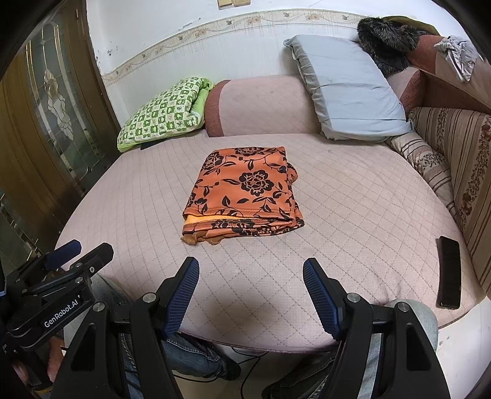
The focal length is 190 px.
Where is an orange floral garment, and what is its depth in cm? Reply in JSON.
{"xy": [241, 194], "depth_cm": 40.1}
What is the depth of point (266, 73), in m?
0.82
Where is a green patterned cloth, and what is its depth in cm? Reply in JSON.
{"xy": [174, 112], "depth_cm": 73.6}
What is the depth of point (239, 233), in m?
0.36
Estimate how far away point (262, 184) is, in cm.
40.4
